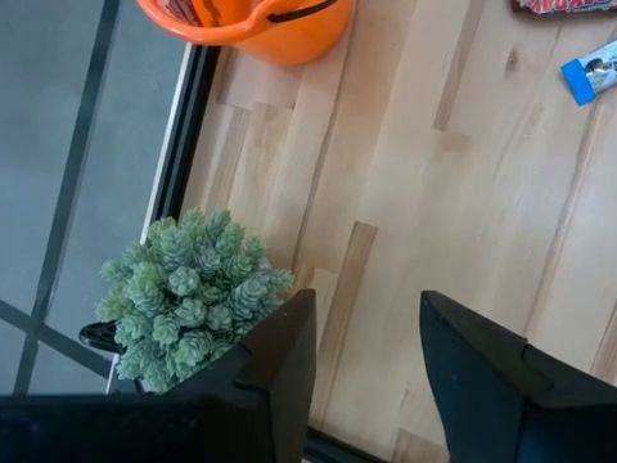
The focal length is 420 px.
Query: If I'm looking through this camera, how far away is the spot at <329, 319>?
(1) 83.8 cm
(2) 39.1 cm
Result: 2
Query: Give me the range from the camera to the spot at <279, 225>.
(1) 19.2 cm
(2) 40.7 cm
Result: 2
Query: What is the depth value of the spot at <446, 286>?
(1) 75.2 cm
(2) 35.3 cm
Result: 2
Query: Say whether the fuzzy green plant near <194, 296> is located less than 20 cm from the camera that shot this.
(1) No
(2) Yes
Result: 1
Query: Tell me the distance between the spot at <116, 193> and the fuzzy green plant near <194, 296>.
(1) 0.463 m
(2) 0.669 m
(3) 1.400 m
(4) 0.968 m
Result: 3
